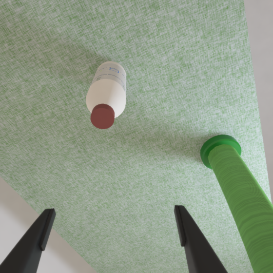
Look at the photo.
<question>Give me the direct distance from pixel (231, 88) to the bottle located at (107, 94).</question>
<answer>28 cm</answer>
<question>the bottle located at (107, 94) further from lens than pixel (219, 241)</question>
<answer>no</answer>
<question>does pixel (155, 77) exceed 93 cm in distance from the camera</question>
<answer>no</answer>
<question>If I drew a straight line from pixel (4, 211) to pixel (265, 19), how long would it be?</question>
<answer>129 cm</answer>
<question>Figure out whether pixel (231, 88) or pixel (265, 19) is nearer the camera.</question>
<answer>pixel (231, 88)</answer>
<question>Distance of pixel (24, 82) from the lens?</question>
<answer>43 cm</answer>
